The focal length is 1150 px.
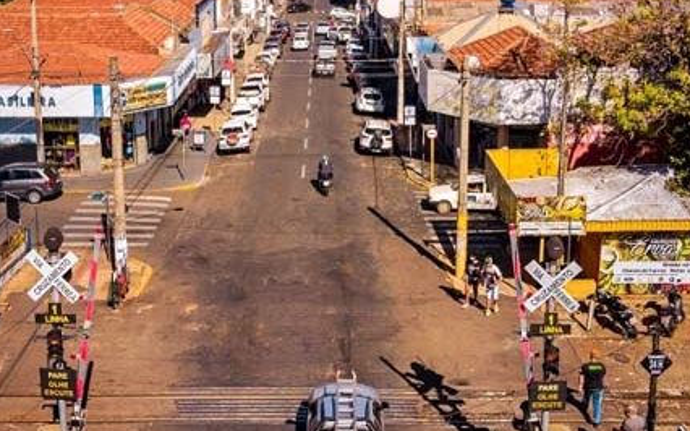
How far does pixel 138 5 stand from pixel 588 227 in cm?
3798

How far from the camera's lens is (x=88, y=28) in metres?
55.0

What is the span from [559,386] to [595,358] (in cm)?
738

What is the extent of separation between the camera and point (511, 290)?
1270 inches

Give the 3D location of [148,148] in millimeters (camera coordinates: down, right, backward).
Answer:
(-2901, -8489, -49197)

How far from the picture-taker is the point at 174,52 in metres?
54.9

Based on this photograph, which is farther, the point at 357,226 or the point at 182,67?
the point at 182,67

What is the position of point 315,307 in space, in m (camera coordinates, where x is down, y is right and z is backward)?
(2.45, -0.80, -30.63)

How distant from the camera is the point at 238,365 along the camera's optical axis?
26641 mm

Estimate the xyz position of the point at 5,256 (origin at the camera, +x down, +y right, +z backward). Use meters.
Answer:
(1.21, -9.92, -33.18)

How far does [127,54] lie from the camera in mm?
51024

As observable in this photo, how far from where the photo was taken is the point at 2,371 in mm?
26243

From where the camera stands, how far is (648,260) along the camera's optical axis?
1239 inches

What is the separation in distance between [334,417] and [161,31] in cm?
4000

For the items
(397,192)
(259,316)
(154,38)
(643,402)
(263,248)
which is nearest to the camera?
(643,402)

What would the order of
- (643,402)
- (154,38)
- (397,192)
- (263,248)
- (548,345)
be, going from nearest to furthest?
(548,345) < (643,402) < (263,248) < (397,192) < (154,38)

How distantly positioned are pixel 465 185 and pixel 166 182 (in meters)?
16.8

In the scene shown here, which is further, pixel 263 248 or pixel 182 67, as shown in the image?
pixel 182 67

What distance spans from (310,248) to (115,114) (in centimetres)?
801

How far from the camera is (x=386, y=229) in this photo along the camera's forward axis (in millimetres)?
38281

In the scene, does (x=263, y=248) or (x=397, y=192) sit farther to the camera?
(x=397, y=192)

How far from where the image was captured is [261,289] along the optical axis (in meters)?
32.0

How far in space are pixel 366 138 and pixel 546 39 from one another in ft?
29.5
